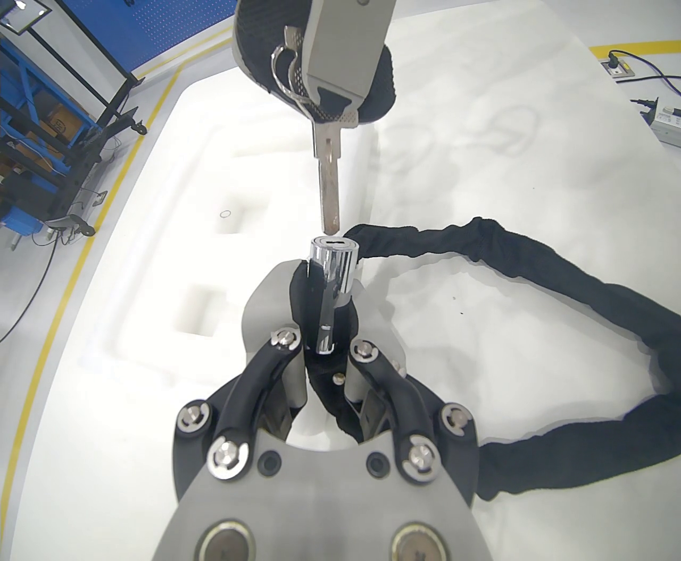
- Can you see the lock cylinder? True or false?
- true
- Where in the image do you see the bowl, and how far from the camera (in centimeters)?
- I don't see the bowl anywhere in the frame.
